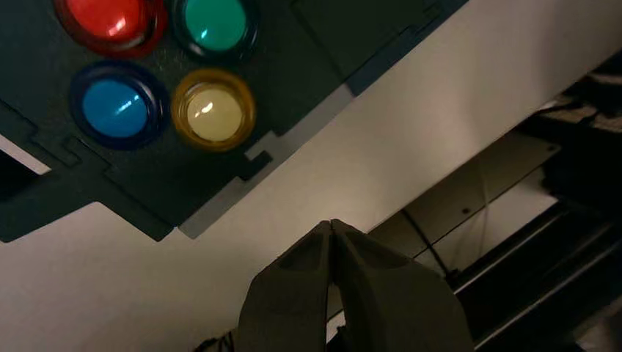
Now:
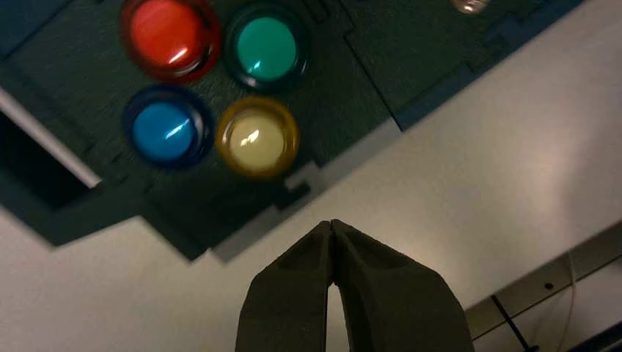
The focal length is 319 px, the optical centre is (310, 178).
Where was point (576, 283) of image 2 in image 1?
[488, 204]
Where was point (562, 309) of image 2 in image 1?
[478, 228]
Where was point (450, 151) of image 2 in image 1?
hidden
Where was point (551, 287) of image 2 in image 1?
[467, 211]
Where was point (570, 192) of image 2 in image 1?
[469, 96]
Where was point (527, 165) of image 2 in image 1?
[424, 65]
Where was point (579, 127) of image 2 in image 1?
[473, 23]
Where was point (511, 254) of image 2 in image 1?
[417, 165]
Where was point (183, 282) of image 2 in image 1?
hidden
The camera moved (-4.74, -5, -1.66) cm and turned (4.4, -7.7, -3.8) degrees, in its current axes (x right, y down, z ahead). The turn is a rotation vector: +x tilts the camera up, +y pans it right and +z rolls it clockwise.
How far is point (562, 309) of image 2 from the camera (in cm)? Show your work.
Same point in image 1: (478, 228)
Lens distortion: small
With the camera's turn undone = (478, 228) rotated by (-4.4, 7.7, 3.8) degrees = (536, 273)
Shift in y = 273 - 309 = -36 px
Pixels from centre = 273 - 178 = 95 px
Depth = (focal length * move down - pixels from centre * move ahead) / shift = (319 * (-5) - 95 * (-1.66)) / (-36) = (-1595 - (-157.7)) / (-36) = -1437.3 / (-36) = 39.9 cm
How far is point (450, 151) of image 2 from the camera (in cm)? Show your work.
Same point in image 1: hidden, so can't triangulate
Estimated depth: about 23.7 cm
